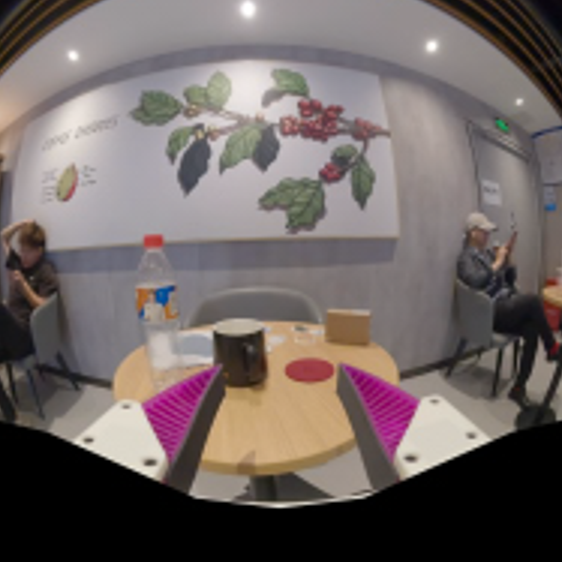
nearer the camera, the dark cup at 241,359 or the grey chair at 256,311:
The dark cup.
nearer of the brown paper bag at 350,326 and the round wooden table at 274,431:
The round wooden table.
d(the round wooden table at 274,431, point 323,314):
134 cm.
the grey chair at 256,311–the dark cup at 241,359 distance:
98 cm.
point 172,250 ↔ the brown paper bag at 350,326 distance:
121 cm.
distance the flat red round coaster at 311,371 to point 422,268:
154 cm.
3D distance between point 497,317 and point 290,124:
177 cm.
